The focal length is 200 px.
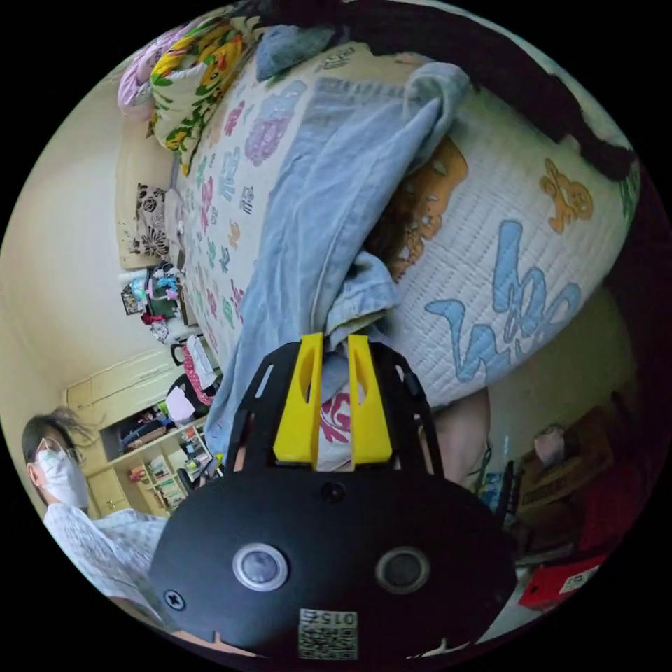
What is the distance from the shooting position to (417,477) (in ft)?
0.156

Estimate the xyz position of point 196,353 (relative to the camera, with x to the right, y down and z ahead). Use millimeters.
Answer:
(-1237, 111, 1456)

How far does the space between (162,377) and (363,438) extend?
10.204ft

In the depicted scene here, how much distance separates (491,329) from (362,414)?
153 millimetres

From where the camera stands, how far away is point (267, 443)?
0.062 meters

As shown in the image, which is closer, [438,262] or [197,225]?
[438,262]

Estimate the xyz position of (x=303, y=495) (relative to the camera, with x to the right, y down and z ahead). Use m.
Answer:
(-0.010, 0.041, 0.044)

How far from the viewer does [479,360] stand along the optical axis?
16.7 cm

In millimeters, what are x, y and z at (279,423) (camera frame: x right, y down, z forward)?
(-22, 31, 69)

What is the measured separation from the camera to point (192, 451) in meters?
1.914

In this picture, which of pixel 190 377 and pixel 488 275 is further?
pixel 190 377

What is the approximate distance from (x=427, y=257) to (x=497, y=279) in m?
0.065

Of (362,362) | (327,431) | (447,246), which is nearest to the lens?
(362,362)

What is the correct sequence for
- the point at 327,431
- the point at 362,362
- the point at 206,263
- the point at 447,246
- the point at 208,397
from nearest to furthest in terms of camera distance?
the point at 362,362 < the point at 447,246 < the point at 327,431 < the point at 206,263 < the point at 208,397

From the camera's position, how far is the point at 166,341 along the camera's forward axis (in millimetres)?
1706

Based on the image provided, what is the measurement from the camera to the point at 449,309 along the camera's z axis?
16.4cm

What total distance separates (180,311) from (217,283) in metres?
1.722

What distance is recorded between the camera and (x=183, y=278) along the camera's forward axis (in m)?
1.260

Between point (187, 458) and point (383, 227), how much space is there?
3.289 metres

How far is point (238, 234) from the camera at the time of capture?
0.377 m

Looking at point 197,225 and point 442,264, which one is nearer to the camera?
point 442,264

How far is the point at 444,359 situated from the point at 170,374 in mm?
3078

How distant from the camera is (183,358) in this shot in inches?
65.99
